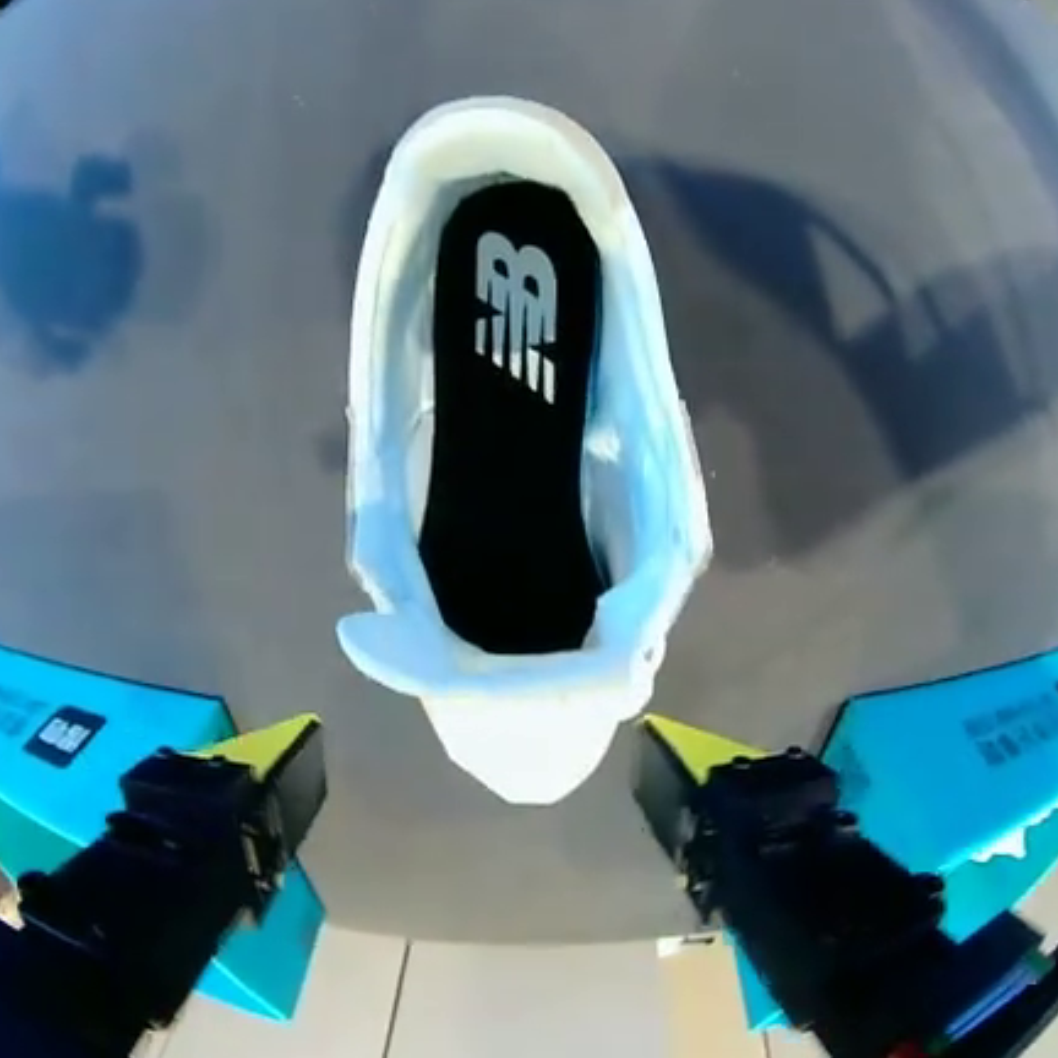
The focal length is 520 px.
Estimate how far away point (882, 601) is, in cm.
23.7
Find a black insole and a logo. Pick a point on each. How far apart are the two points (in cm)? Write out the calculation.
Black insole: at (505, 549), depth ≈ 19.6 cm
Logo: at (517, 282), depth ≈ 16.2 cm
Offset in the image plane ≈ 9.2 cm
Depth offset = 19.6 - 16.2 = 3.4 cm
Straight-line distance = √(offset in the image plane² + depth offset²) = √(9.2² + 3.4²) = 9.8 cm
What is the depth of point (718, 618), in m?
0.248
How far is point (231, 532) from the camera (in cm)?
25.4
